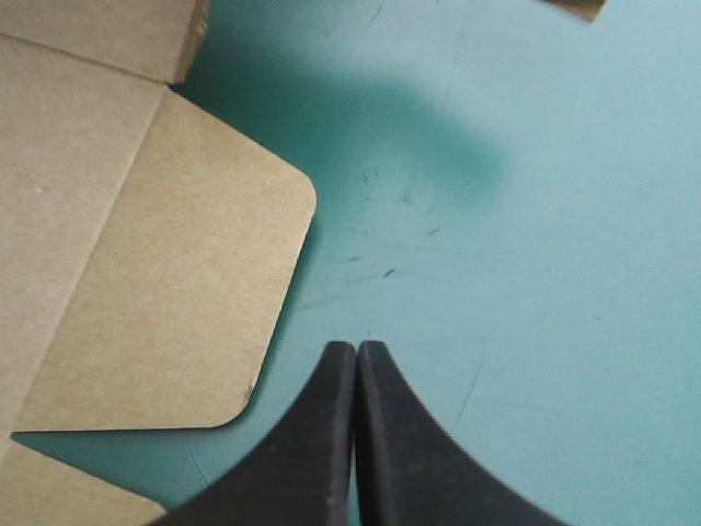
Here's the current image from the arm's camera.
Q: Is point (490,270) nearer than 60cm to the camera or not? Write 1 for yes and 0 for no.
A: 1
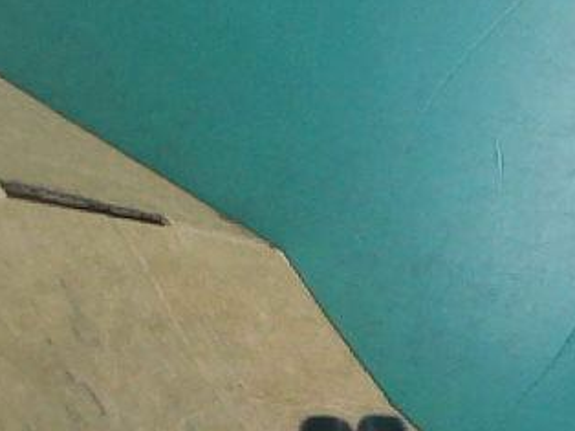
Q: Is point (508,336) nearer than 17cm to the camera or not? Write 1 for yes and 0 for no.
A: 0
